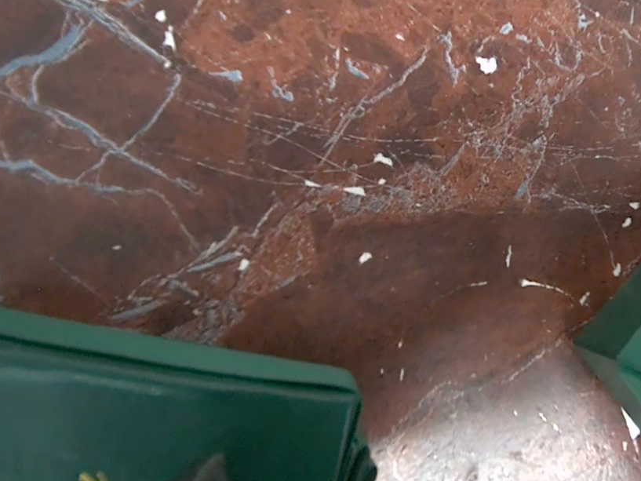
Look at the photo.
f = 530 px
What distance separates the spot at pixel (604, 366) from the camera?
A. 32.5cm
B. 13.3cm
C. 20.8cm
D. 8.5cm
B
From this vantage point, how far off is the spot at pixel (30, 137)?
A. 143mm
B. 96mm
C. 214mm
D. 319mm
A
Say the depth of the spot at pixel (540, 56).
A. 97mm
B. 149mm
B
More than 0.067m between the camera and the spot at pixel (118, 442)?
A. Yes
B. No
A
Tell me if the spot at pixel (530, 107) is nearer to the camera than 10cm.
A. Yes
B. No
B
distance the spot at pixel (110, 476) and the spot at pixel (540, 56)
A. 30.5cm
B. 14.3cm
B
